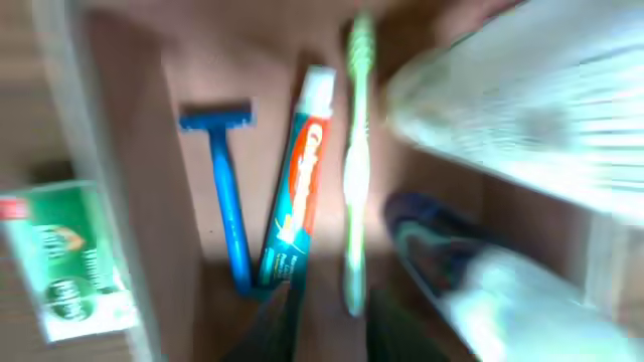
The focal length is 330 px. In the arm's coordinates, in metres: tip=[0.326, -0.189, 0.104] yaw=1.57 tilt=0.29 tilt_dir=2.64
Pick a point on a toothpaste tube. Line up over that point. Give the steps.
Toothpaste tube: at (296, 192)
Going straight down, the gripper lands at: (297, 202)
Offset right in the image: about -0.001 m
Offset up in the image: about 0.006 m
Image right, in the arm's axes = (cos(yaw), sin(yaw)) = (cos(1.57), sin(1.57)) = (0.001, 1.000)
Image up, in the arm's axes = (-sin(yaw), cos(yaw)) = (-1.000, 0.001)
Move = offset right * image right + offset up * image up = -0.001 * (0.001, 1.000) + 0.006 * (-1.000, 0.001) = (-0.006, -0.001) m
Target = tip + move = (0.326, -0.189) + (-0.006, -0.001) = (0.320, -0.190) m
Length of the move = sqrt((-0.006)^2 + (-0.001)^2) = 0.006 m
Lined up already (within 0.02 m)? 0.006 < 0.02, so yes
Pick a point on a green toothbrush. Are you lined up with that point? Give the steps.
Green toothbrush: at (355, 171)
Going straight down, the gripper lands at: (297, 202)
Offset right in the image: about 0.037 m
Offset up in the image: about 0.017 m
Image right, in the arm's axes = (cos(yaw), sin(yaw)) = (cos(1.57), sin(1.57)) = (0.001, 1.000)
Image up, in the arm's axes = (-sin(yaw), cos(yaw)) = (-1.000, 0.001)
Move = offset right * image right + offset up * image up = 0.037 * (0.001, 1.000) + 0.017 * (-1.000, 0.001) = (-0.017, 0.037) m
Target = tip + move = (0.326, -0.189) + (-0.017, 0.037) = (0.309, -0.152) m
Length of the move = sqrt((-0.017)^2 + 0.037^2) = 0.041 m
Lined up (within 0.02 m)? 0.041 >= 0.02, so no
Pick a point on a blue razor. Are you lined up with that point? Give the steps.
Blue razor: at (227, 201)
Going straight down, the gripper lands at: (297, 202)
Offset right in the image: about -0.041 m
Offset up in the image: about 0.001 m
Image right, in the arm's axes = (cos(yaw), sin(yaw)) = (cos(1.57), sin(1.57)) = (0.001, 1.000)
Image up, in the arm's axes = (-sin(yaw), cos(yaw)) = (-1.000, 0.001)
Move = offset right * image right + offset up * image up = -0.041 * (0.001, 1.000) + 0.001 * (-1.000, 0.001) = (-0.001, -0.041) m
Target = tip + move = (0.326, -0.189) + (-0.001, -0.041) = (0.325, -0.230) m
Length of the move = sqrt((-0.001)^2 + (-0.041)^2) = 0.041 m
Lined up (within 0.02 m)? 0.041 >= 0.02, so no
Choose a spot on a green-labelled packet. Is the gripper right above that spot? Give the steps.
Green-labelled packet: at (71, 259)
Going straight down, the gripper lands at: (297, 202)
Offset right in the image: about -0.119 m
Offset up in the image: about -0.024 m
Image right, in the arm's axes = (cos(yaw), sin(yaw)) = (cos(1.57), sin(1.57)) = (0.001, 1.000)
Image up, in the arm's axes = (-sin(yaw), cos(yaw)) = (-1.000, 0.001)
Move = offset right * image right + offset up * image up = -0.119 * (0.001, 1.000) + (-0.024) * (-1.000, 0.001) = (0.024, -0.119) m
Target = tip + move = (0.326, -0.189) + (0.024, -0.119) = (0.350, -0.308) m
Length of the move = sqrt(0.024^2 + (-0.119)^2) = 0.121 m
Lined up (within 0.02 m)? 0.121 >= 0.02, so no
